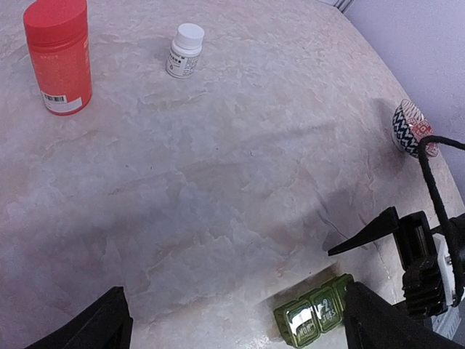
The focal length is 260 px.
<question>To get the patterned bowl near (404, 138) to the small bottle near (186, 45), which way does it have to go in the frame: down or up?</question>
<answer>Up.</answer>
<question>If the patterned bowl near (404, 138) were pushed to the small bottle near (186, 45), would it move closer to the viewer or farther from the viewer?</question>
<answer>Closer.</answer>
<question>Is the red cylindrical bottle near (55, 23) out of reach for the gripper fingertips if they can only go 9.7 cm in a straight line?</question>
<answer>Yes.</answer>
